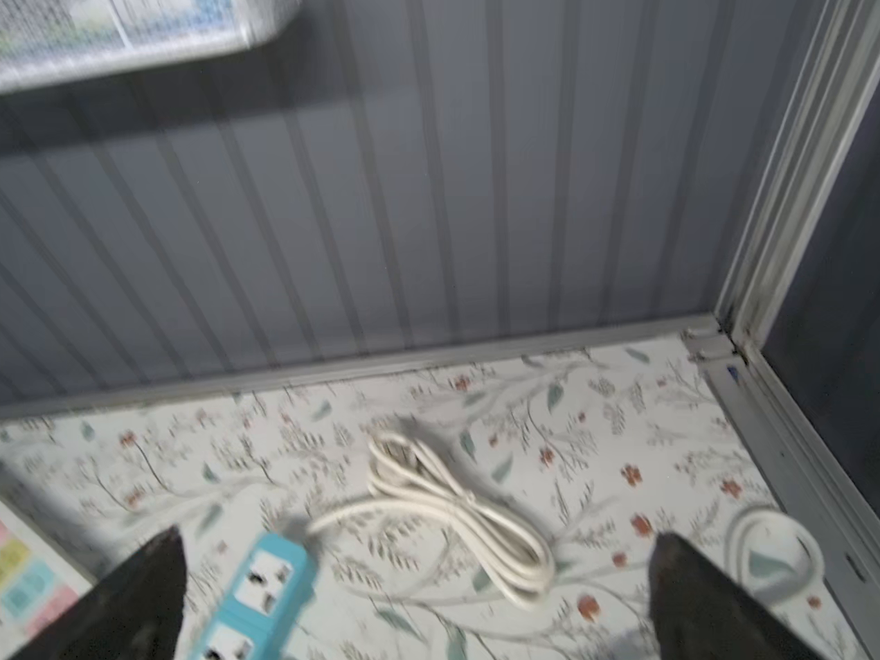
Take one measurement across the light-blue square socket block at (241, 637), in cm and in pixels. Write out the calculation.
Actual size ≈ 5.5 cm
Endpoints: (211, 620), (278, 657)
Size in the image = √((278 − 211)² + (657 − 620)²) = 77 px
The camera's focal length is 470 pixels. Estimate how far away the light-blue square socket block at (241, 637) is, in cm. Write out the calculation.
Depth = focal length × actual size / size in the image = 470 × 5.5 / 77 = 33.6 cm
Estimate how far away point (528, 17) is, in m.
0.344
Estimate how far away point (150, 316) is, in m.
0.522
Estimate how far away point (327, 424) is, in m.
0.482
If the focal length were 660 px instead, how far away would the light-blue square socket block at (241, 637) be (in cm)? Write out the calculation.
Depth = focal length × actual size / size in the image = 660 × 5.5 / 77 = 47.1 cm
